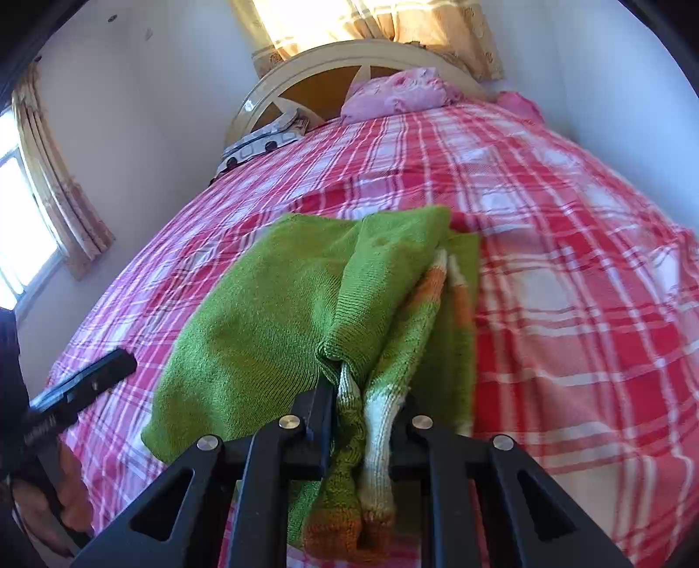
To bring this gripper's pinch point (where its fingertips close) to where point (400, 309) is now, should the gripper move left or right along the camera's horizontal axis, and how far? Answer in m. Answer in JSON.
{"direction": "right", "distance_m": 0.023}

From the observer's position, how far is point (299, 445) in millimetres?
69

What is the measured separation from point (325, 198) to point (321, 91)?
1.452m

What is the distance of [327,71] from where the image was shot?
46.71 inches

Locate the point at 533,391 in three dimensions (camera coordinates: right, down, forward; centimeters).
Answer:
(9.9, 4.9, 11.7)

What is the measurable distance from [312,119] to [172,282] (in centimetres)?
151.5

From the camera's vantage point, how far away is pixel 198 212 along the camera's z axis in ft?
2.745

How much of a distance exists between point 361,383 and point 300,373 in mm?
42

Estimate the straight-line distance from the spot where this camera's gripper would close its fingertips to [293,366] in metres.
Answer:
0.031

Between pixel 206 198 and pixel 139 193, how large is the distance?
3.613ft

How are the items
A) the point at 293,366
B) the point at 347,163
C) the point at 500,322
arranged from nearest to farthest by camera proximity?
the point at 293,366 < the point at 500,322 < the point at 347,163

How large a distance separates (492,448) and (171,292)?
1.662 feet

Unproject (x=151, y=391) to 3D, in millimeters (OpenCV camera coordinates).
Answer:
(-223, 100, 224)

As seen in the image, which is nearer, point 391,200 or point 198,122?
point 391,200

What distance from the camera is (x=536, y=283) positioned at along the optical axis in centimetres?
17.2

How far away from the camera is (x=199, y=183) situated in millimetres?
1873

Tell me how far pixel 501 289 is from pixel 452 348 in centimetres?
8.2

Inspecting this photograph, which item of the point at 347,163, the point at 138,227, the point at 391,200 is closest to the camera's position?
the point at 391,200

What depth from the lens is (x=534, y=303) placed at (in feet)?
0.526

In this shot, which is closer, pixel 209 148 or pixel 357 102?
pixel 357 102

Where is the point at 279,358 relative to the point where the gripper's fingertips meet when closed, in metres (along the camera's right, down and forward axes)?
(-0.040, -0.007, 0.007)

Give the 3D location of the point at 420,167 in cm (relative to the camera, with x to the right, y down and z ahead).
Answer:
(11.0, -21.4, 38.3)

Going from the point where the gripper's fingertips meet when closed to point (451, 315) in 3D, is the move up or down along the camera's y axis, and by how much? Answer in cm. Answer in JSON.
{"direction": "up", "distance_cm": 2.8}

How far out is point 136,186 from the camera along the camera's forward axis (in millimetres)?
1374

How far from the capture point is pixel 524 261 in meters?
0.193

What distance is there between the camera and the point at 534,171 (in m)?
0.301

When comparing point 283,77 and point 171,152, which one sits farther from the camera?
point 171,152
